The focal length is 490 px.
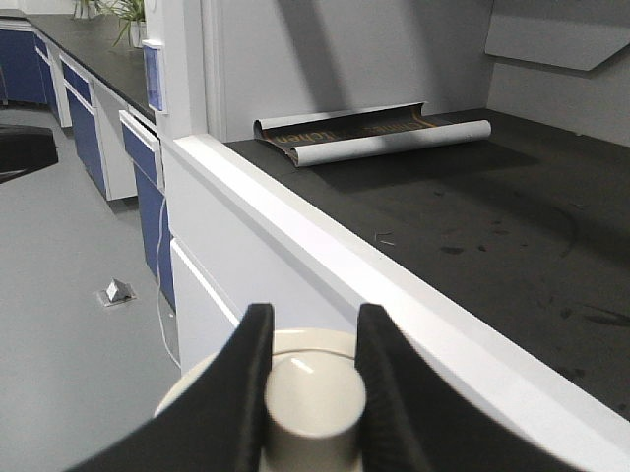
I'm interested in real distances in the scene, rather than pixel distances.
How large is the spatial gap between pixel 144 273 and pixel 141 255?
16.0cm

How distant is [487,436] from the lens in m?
0.069

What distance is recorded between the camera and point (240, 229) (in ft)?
2.231

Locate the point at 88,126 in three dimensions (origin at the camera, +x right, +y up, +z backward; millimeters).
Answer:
(-1148, 480, -2429)

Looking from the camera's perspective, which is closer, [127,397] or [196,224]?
[196,224]

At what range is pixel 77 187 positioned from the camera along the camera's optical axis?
2.764 m

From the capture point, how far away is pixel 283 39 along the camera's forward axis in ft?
2.824

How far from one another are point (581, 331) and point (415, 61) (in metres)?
0.761

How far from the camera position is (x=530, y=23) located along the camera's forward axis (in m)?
1.069

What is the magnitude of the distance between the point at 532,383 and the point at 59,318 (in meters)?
1.774

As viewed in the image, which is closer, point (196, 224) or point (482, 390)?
point (482, 390)

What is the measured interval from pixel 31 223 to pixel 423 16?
6.998 feet

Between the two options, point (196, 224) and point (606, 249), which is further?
point (196, 224)

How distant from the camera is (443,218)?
63.3 cm

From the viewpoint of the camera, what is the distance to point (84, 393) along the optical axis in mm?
1436

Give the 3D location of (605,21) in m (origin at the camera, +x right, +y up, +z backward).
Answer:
(0.549, 0.387, -0.938)

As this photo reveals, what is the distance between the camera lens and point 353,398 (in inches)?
3.14

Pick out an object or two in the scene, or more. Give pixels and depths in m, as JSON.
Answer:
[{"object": "knob", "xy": [313, 399], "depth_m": 0.080}]
